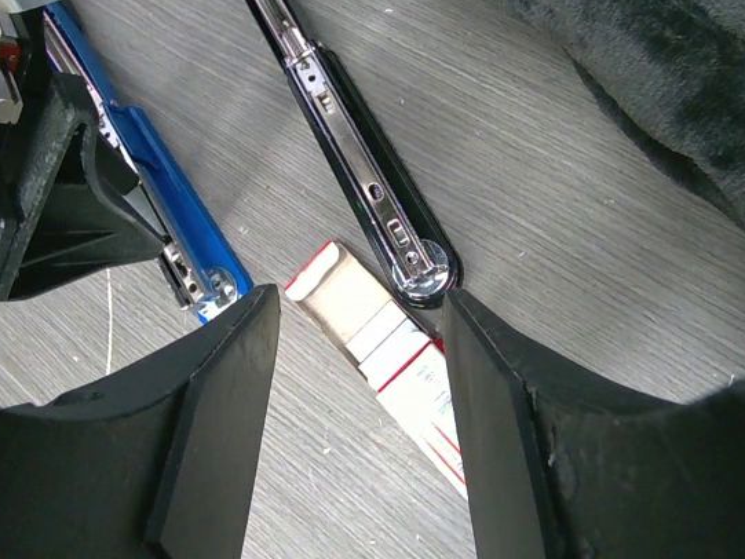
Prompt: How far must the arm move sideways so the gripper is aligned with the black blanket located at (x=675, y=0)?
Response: 8.6 centimetres to the right

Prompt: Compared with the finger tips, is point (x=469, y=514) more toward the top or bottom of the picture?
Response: Bottom

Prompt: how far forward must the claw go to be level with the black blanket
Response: About 6.0 centimetres

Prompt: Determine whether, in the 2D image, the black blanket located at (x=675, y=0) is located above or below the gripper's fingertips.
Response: Above

